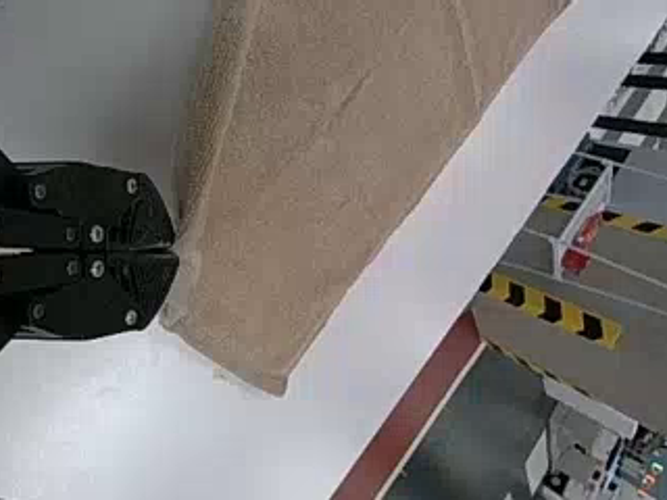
What's the length of the vector from the surface at [205, 313] to the surface at [626, 201]?
2.77 meters.
Which is nearest the camera out of the surface at [624, 211] and the surface at [205, 313]?
The surface at [205, 313].
In this picture, how far from the camera is the surface at [559, 305]?
2.24 meters.
Which is at a greater distance from the camera, the surface at [65, 434] or the surface at [626, 201]?
The surface at [626, 201].
Is it the case that the surface at [61, 38] is closer to the camera than the surface at [457, 394]? (yes/no)
Yes.
